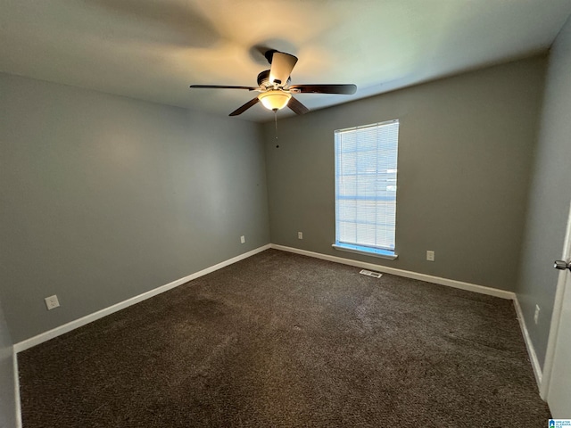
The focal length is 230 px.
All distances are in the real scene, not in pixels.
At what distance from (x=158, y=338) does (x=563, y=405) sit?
8.61 ft

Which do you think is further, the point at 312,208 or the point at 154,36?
the point at 312,208

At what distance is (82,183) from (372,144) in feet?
10.6

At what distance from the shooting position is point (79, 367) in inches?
67.6

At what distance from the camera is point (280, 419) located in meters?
1.28

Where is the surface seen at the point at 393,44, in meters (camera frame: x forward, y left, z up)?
(1.66, -0.78, 1.24)

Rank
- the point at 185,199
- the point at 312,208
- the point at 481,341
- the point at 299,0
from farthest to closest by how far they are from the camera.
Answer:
1. the point at 312,208
2. the point at 185,199
3. the point at 481,341
4. the point at 299,0

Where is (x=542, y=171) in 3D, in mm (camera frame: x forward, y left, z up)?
(1729, -1952, 322)

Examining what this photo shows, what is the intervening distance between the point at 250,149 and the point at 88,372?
3.19 metres

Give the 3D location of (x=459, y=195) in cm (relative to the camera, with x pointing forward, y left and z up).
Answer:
(240, -184, 19)

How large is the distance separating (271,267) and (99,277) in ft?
6.64

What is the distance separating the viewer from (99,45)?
150cm

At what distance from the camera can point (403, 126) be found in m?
2.64

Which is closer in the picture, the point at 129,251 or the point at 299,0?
the point at 299,0

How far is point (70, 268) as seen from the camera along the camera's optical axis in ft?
7.09

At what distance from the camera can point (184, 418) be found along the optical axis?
4.29 feet

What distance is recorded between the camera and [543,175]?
1.68 metres

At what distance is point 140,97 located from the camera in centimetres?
247

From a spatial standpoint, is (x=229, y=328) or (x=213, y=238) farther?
(x=213, y=238)

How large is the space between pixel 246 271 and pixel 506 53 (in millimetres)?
3505

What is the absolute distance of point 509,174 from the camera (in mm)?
2137

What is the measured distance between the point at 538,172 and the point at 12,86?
4.25 metres

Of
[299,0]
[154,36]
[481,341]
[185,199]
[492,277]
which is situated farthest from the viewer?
[185,199]
